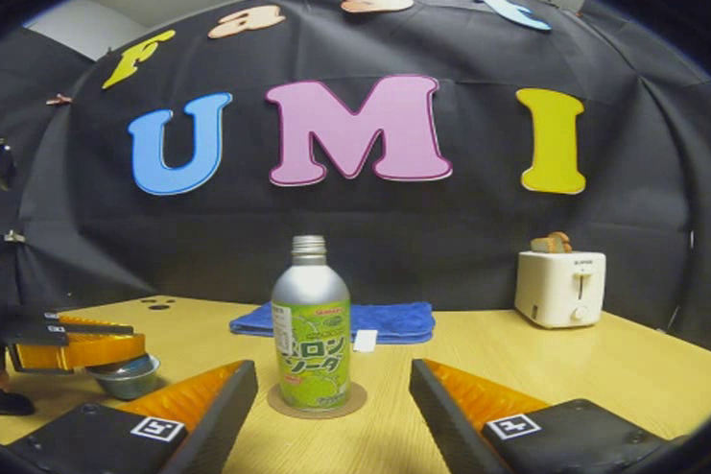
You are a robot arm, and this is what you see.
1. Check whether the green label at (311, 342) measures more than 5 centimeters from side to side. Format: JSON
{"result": true}
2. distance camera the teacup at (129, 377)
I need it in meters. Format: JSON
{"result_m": 0.215}
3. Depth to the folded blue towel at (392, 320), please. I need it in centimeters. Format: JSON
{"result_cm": 49.1}
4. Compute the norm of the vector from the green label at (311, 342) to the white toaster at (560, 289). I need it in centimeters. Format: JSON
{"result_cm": 41.3}
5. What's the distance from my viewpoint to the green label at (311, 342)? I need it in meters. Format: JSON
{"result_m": 0.232}
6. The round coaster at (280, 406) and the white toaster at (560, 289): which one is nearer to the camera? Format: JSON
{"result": "round coaster"}
